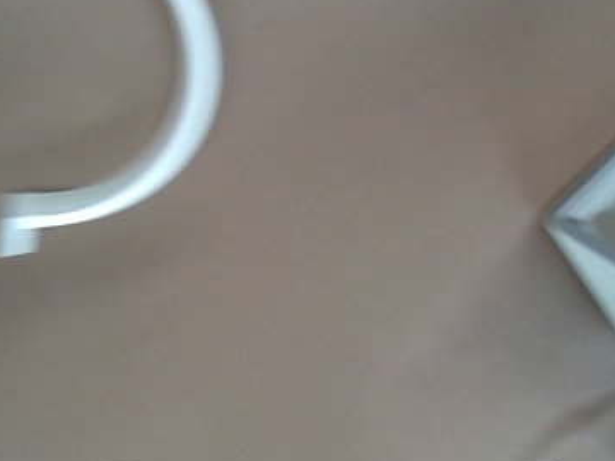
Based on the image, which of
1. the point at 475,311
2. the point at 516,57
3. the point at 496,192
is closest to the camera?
the point at 516,57

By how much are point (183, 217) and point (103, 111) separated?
0.076m

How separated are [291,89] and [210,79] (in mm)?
50

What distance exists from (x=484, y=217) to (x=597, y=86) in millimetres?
127

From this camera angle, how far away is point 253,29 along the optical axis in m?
0.365

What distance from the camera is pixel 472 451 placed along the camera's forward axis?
1.967ft

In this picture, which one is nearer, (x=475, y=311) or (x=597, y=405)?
(x=475, y=311)

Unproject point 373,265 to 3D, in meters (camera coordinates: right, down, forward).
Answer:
(0.047, 0.025, 0.464)

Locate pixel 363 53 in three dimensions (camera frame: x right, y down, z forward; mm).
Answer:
(33, -105, 392)

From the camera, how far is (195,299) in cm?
42.4

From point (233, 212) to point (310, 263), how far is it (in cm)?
6.7

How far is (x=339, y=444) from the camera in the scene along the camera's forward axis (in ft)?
1.734

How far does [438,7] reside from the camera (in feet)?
1.301

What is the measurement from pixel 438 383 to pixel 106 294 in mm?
280

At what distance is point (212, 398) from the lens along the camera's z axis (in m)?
0.463

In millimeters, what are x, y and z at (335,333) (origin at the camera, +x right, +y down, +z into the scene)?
(21, 74, 477)

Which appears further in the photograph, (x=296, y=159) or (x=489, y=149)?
(x=489, y=149)

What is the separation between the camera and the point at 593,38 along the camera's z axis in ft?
1.468

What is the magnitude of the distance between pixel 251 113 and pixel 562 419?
1.499ft

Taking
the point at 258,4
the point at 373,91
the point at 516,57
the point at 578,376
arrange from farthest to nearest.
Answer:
the point at 578,376 > the point at 516,57 > the point at 373,91 > the point at 258,4

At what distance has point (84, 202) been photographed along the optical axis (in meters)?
0.364

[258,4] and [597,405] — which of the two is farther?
[597,405]

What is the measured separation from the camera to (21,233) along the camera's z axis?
360mm
